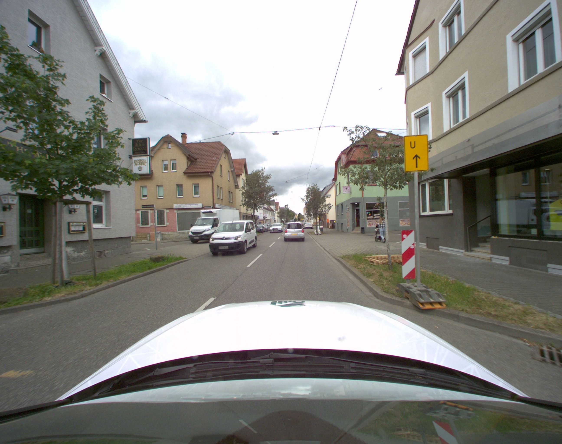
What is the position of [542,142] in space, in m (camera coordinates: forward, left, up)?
(4.58, -5.62, 1.67)

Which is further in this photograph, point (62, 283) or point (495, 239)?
point (495, 239)

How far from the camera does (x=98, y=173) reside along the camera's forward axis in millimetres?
5213

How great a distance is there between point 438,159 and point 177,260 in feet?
35.0

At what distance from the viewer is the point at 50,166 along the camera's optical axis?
536 cm

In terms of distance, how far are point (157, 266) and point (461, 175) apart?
459 inches

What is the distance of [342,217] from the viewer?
95.8 ft

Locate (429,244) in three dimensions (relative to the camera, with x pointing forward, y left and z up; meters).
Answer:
(9.92, -6.83, -1.10)

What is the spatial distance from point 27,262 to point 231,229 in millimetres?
8095

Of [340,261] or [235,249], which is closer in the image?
[340,261]

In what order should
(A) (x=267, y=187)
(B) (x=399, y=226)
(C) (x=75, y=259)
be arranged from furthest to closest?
(A) (x=267, y=187), (B) (x=399, y=226), (C) (x=75, y=259)

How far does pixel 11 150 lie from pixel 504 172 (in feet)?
41.8

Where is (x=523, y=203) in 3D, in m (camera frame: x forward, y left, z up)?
(18.07, -20.54, 1.43)

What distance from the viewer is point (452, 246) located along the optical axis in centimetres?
838

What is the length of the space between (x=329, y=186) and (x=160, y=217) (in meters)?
34.4

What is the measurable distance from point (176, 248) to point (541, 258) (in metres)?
17.1

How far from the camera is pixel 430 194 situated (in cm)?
1004

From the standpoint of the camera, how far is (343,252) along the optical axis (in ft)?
33.9

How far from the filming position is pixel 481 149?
5517 mm

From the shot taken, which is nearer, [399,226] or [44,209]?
[44,209]

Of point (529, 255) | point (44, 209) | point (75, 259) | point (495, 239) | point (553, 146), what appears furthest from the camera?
point (75, 259)

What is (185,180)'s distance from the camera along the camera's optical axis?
24171 mm

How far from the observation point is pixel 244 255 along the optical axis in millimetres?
10354
